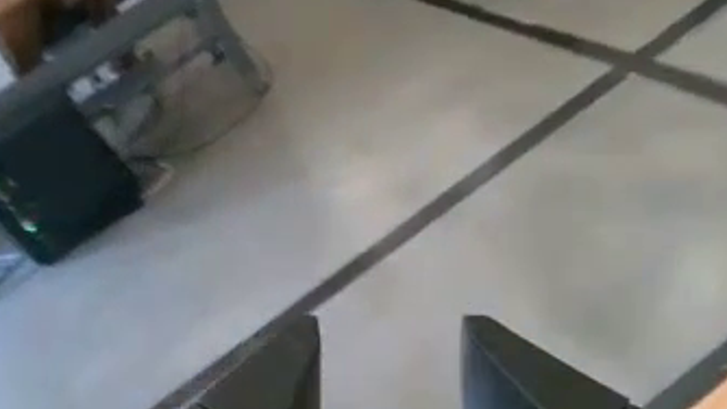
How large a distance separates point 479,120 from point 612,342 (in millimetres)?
940

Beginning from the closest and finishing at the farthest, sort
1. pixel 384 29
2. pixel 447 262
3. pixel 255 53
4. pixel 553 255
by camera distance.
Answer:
pixel 553 255 < pixel 447 262 < pixel 384 29 < pixel 255 53

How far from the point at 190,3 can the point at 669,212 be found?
194.7 centimetres

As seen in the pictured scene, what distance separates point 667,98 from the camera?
191.7 centimetres

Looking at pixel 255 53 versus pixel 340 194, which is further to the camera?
pixel 255 53

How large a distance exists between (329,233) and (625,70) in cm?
97.7

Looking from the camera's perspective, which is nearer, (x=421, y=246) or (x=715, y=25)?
(x=421, y=246)

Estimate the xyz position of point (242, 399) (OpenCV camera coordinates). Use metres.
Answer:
(-0.013, 0.021, 0.074)

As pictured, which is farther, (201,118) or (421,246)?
(201,118)

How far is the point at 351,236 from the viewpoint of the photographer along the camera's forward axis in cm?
203.0

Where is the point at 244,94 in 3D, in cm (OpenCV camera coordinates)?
(-50.8, -46.5, 300.1)

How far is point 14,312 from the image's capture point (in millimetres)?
2495

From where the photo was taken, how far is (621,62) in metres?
2.111

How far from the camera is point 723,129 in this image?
5.744 ft

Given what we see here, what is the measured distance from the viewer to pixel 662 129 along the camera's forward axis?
6.034 feet

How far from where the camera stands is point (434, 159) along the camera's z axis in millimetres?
2139

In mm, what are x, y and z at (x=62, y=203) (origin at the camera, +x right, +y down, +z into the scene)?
(-1124, -3, 2574)

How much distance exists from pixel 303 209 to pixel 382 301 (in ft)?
1.787

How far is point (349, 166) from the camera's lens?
230.4 cm

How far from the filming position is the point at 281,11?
3.564 metres

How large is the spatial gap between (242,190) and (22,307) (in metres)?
0.924

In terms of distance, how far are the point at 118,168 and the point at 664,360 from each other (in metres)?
2.028

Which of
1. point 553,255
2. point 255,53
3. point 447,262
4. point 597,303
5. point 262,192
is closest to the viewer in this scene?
point 597,303
